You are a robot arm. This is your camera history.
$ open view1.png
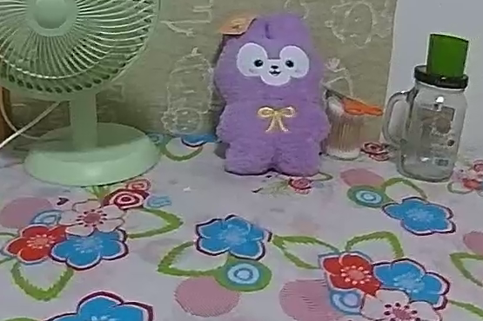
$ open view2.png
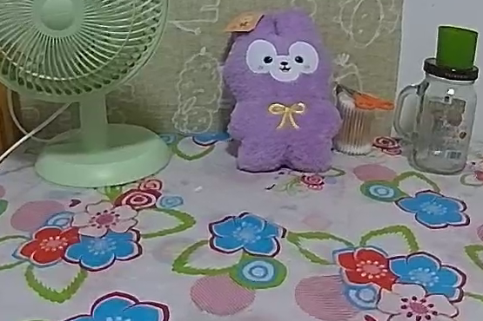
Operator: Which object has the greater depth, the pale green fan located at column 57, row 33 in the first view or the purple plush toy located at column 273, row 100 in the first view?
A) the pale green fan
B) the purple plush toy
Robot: B)
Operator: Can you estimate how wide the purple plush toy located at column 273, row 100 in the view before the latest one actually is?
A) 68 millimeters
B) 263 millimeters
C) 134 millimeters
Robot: C)
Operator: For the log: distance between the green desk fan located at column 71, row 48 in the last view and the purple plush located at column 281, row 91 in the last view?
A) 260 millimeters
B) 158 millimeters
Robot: A)
